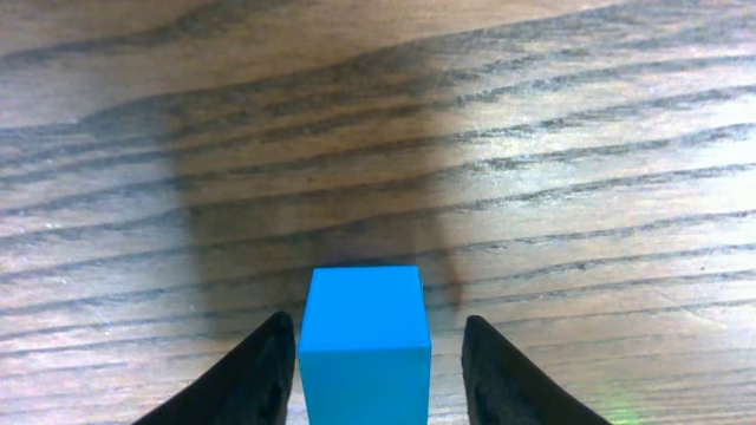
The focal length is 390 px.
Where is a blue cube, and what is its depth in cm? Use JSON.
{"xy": [366, 334], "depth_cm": 7.5}
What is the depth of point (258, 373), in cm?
7.1
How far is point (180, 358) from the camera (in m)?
0.11
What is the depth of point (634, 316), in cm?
10.5
